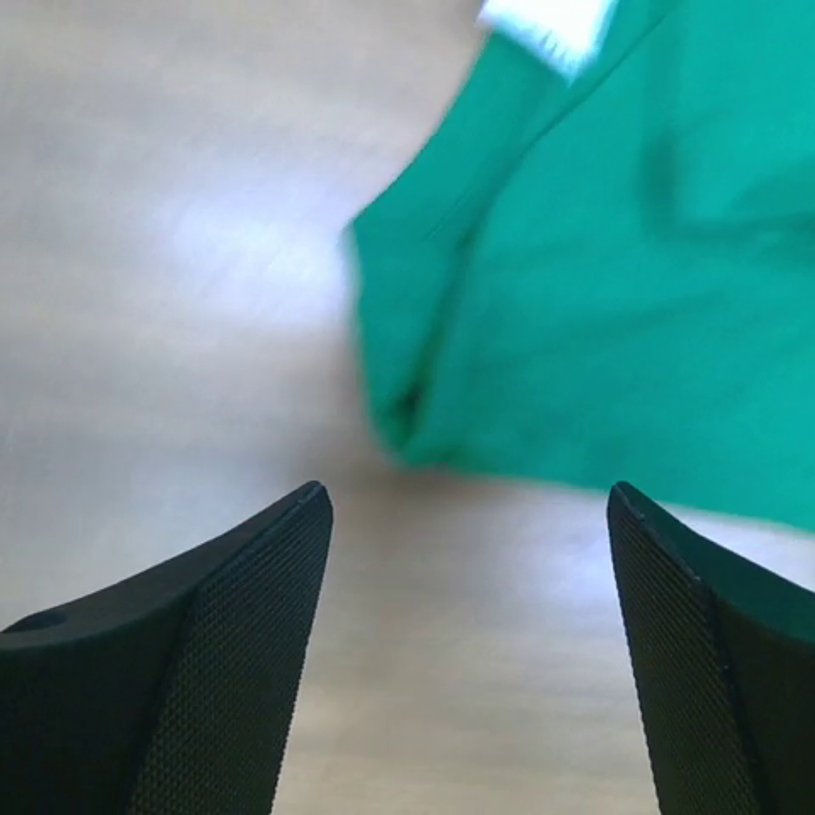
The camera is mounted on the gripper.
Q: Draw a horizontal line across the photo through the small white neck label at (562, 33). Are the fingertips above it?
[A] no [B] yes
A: A
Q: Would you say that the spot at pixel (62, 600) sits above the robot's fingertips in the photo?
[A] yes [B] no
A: B
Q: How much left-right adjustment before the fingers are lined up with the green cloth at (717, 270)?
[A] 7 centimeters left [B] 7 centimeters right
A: B
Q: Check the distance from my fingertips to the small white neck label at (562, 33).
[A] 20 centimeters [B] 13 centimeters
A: B
